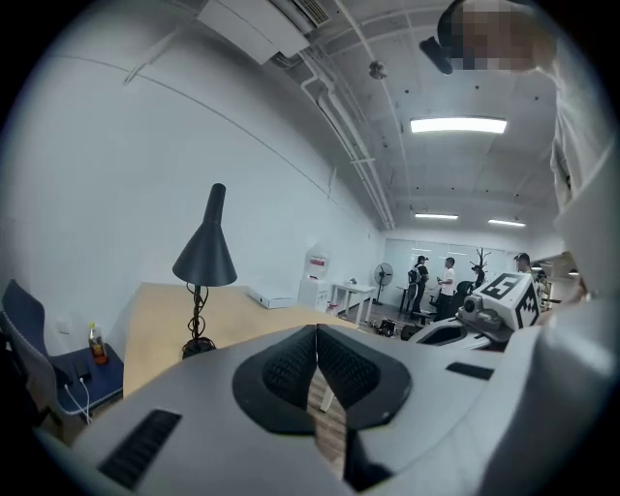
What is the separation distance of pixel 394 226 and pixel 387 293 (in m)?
2.511

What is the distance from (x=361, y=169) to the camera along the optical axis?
88.92 inches

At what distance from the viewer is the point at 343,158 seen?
2568mm

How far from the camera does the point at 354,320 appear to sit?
2.894 m

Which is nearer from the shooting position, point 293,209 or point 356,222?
point 293,209

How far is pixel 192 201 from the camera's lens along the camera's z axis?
85.4cm

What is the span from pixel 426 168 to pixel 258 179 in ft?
13.078

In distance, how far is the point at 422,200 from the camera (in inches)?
158.99

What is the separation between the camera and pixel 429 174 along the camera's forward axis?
304.5 cm

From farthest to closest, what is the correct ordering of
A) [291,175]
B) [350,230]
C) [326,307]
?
[350,230]
[326,307]
[291,175]

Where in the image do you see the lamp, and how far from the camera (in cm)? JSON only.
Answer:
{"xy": [205, 255], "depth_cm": 26.5}

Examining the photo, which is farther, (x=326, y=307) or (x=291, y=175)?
(x=326, y=307)

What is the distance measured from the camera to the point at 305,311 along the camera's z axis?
0.945 m

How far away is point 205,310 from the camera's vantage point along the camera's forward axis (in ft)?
2.026

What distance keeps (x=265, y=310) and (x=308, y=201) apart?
4.901 feet

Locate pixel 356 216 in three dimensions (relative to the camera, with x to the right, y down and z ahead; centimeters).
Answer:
(105.0, -77.0, 332.6)

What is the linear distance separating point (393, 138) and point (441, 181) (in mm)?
2095

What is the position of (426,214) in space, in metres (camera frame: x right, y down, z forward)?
(3.392, -1.027, 3.643)
